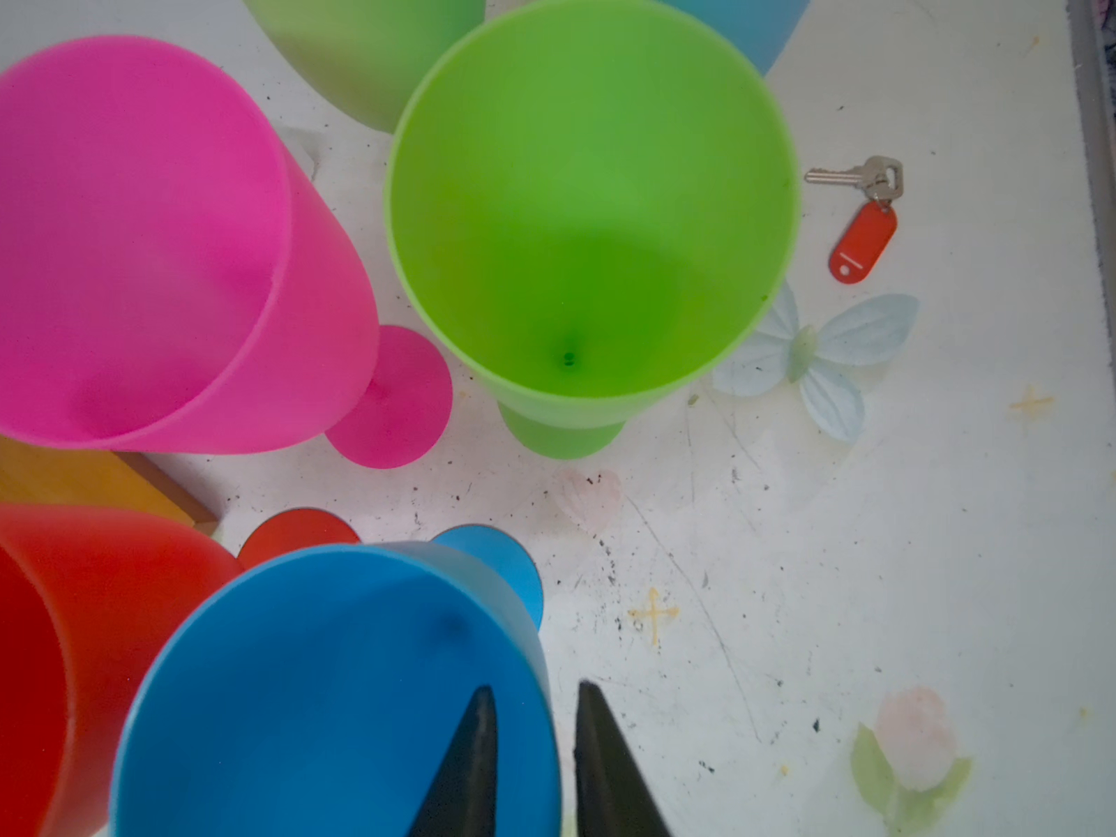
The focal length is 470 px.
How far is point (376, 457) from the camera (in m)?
0.255
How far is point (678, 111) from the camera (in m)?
0.111
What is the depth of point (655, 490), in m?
0.251
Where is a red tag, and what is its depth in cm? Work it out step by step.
Position in the image: (871, 231)
Endpoints: (839, 280), (887, 205)
Apparent span = √((887 − 839)² + (280 − 205)²) = 89 px
Physical span ≈ 4.8 cm
Distance from the camera = focal length × physical span ÷ apparent span = 470 × 4.8 ÷ 89 = 25.3 cm
